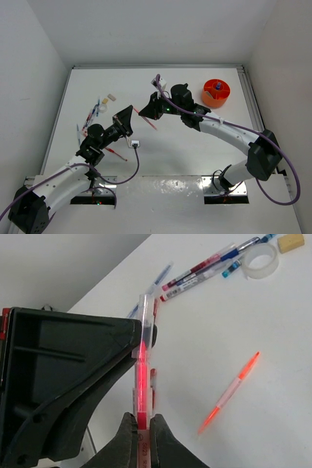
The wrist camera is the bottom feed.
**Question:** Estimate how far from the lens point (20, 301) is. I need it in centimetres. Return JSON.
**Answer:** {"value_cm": 70.2}

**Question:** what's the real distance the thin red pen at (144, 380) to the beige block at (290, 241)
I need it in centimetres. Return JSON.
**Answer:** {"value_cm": 39.6}

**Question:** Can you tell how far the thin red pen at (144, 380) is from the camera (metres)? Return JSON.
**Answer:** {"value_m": 0.144}

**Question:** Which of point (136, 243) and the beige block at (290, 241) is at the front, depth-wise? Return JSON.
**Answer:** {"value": "beige block at (290, 241)"}

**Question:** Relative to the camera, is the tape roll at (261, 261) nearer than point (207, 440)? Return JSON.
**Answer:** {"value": false}

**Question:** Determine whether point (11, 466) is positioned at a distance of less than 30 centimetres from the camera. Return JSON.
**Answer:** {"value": true}

